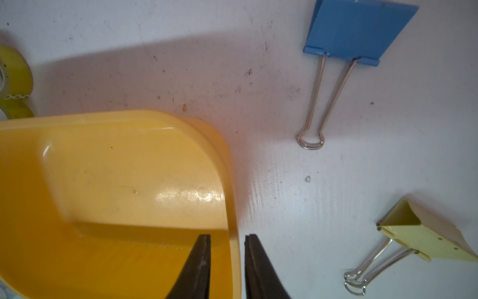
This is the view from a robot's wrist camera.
* **forward reach from the gripper tips to the yellow binder clip at 429,237:** 2.5 centimeters
* **lateral move to align with the yellow binder clip at 429,237:** 15.0 centimeters to the right
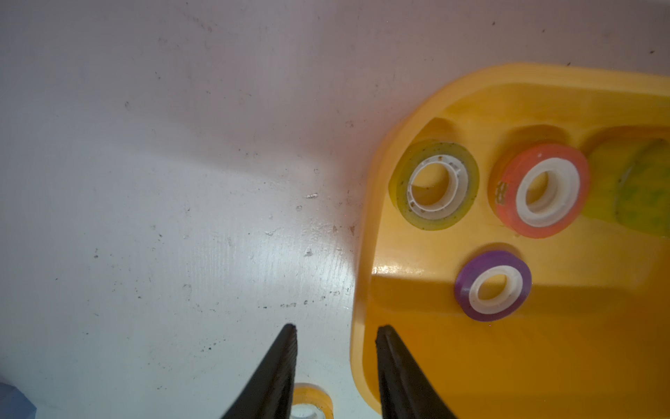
* **forward reach from the gripper tips to the purple tape roll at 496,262:** 6.8 centimeters
* **lateral move to align with the purple tape roll:** 11.4 centimeters to the right
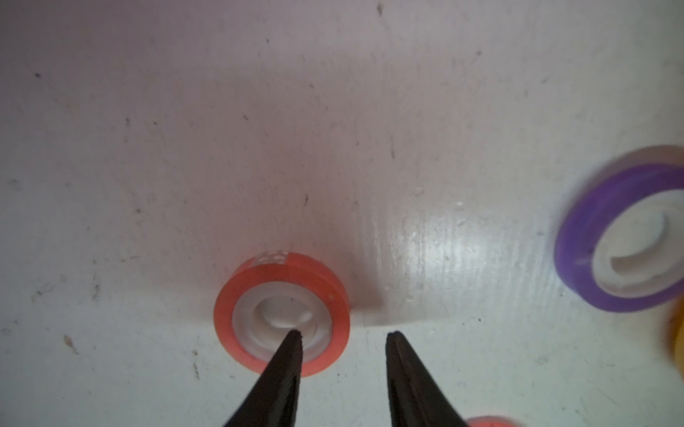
* **forward reach from the gripper tips to the purple roll at 583,265:** 0.6 centimeters
* **lateral move to align with the purple roll at 583,265:** 8.7 centimeters to the right
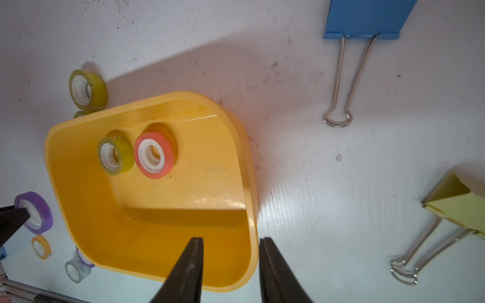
* **forward reach from the gripper tips to the glossy yellow-orange plastic storage box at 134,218:** 12.9 centimeters
* **lateral move to align with the glossy yellow-orange plastic storage box:** 16.0 centimeters to the left
